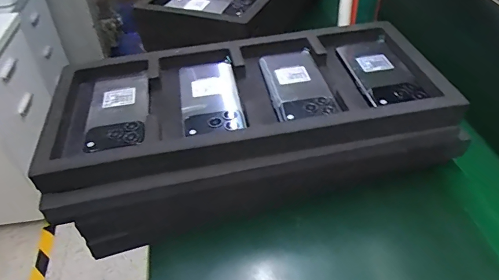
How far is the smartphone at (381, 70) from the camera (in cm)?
53.9
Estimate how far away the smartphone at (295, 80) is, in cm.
53.5
